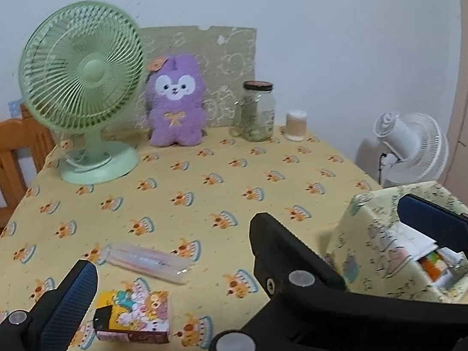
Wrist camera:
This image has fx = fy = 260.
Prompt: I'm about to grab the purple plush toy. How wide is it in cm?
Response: 12.5 centimeters

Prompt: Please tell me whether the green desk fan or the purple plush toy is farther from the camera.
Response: The purple plush toy

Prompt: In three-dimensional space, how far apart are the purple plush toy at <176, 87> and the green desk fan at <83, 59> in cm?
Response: 27.0 centimeters

